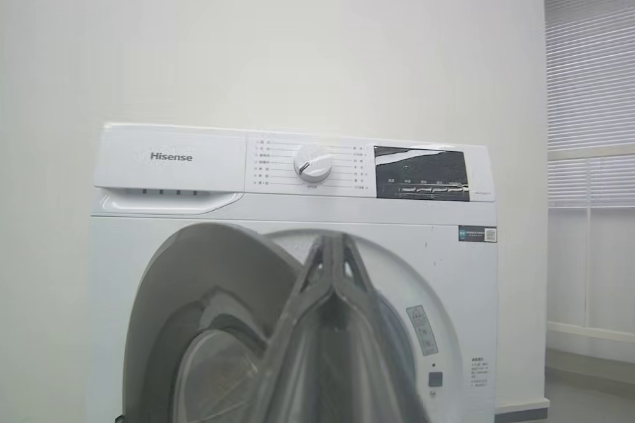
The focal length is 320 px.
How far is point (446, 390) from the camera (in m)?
0.510
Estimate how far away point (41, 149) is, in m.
0.896
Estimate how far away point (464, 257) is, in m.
0.511
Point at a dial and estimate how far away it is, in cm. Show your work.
Pixel: (312, 159)
Edges: (293, 163), (331, 163)
Size in pixels = 331 - 293 = 38 px
Physical size ~ 5.8 cm
Distance from the camera = focal length * physical size / size in pixels = 320 * 5.8 / 38 = 48.8 cm
